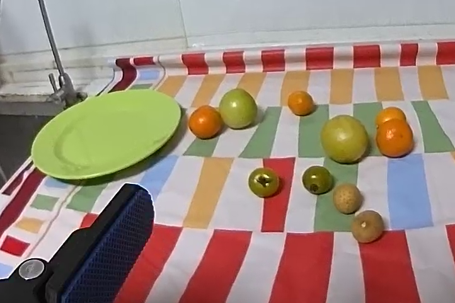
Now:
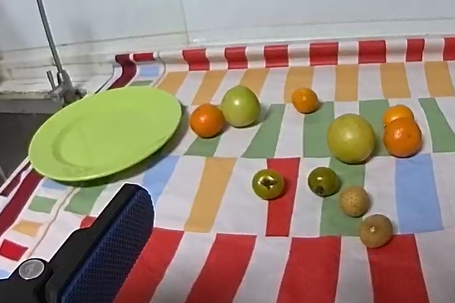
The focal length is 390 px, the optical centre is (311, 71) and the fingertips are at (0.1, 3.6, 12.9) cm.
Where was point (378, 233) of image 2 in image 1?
[369, 229]
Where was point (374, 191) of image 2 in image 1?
[366, 189]
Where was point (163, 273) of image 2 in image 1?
[162, 267]
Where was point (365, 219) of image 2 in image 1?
[357, 215]
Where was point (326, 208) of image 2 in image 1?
[320, 205]
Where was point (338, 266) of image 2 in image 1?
[330, 260]
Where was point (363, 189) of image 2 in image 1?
[356, 187]
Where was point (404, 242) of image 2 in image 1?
[395, 238]
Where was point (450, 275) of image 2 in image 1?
[440, 269]
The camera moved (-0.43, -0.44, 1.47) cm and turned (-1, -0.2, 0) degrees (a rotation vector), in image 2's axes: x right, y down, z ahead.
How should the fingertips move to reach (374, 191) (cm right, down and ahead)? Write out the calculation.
Match in image 1: (366, 189)
Lens distortion: small
Corrected for the turn = (366, 189) rotated by (1, 0.2, 0) degrees = (367, 182)
Disparity in y = 182 - 191 = -9 px, too small to triangulate
Estimated depth ≈ 35.7 cm
Right of the camera ≈ 6.0 cm
Down from the camera ≈ 11.4 cm
From the fingertips = (right, down, depth) - fingertips = (6.0, 11.4, 35.7) - (0.1, 3.6, 12.9) = (5.9, 7.8, 22.8) cm
Between the fingers? no
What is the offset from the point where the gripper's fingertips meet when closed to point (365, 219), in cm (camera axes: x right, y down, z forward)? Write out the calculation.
Match in image 1: (357, 215)
Lens distortion: significant, but it mostly cancels in the depth
Corrected for the turn = (357, 215) rotated by (1, 0.2, 0) degrees = (358, 207)
Disparity in y = 207 - 219 = -12 px
Pixels from centre = 207 - 71 = 136 px
Depth = (focal length · move down - pixels from centre · move ahead) / disparity = (390 · (-0.44) - 136 · 1.47) / (-12) = (-171.6 - 199.92) / (-12) = -371.52 / (-12) = 31.0 cm
Right of the camera ≈ 4.6 cm
Down from the camera ≈ 12.5 cm
From the fingertips = (right, down, depth) - fingertips = (4.6, 12.5, 31.0) - (0.1, 3.6, 12.9) = (4.5, 8.9, 18.1) cm
Between the fingers? no
